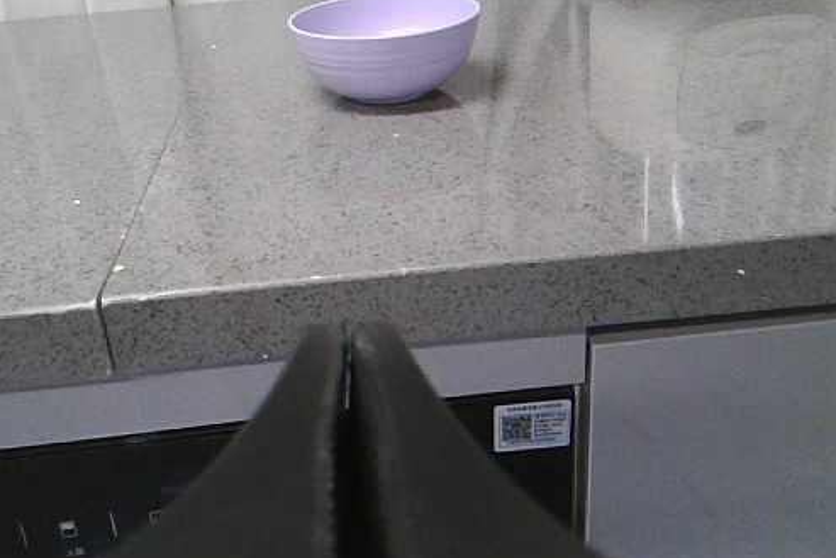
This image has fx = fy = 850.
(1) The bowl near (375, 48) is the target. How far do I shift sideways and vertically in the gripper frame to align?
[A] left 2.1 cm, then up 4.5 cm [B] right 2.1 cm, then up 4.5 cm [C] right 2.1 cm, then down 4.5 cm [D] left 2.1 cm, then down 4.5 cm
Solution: [C] right 2.1 cm, then down 4.5 cm
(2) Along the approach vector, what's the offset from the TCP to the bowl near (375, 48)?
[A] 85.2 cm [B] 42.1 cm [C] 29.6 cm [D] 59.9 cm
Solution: [B] 42.1 cm
